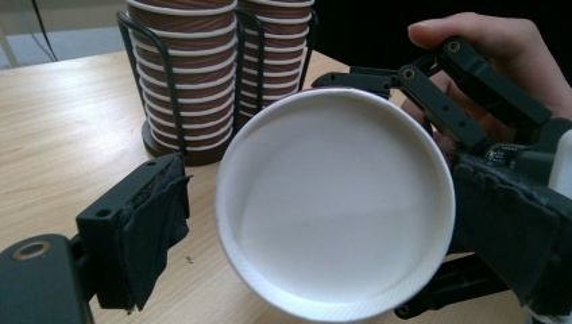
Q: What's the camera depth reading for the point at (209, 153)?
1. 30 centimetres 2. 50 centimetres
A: 1.
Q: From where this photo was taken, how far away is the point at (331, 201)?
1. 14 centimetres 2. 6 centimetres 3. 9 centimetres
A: 3.
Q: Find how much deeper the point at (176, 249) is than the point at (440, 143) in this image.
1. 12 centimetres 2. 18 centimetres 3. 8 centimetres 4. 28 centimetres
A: 3.
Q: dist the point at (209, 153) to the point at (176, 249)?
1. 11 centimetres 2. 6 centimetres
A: 1.
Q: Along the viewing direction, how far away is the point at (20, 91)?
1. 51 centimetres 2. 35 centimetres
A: 2.
